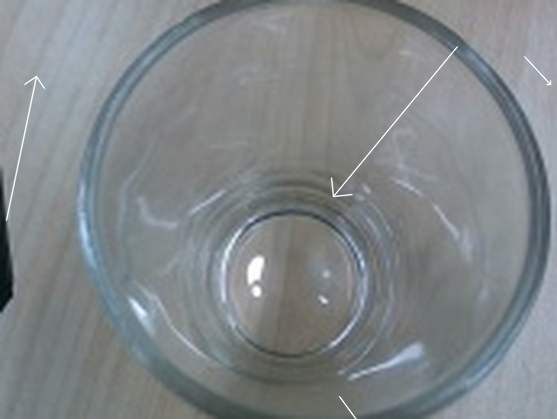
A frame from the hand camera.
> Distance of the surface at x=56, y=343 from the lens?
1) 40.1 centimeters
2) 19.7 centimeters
2
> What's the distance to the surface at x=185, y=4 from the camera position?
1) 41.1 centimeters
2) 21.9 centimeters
2
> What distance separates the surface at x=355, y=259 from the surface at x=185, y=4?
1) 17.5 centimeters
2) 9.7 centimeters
2
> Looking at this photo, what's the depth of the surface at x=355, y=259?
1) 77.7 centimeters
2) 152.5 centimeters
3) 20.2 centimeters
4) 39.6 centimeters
3
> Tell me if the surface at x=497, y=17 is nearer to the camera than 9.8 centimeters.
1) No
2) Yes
1
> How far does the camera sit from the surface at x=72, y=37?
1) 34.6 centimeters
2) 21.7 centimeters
2
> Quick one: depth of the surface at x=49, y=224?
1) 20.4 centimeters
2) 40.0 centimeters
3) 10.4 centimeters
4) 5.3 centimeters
1
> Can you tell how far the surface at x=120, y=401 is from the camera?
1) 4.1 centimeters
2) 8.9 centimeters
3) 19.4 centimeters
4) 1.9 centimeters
3
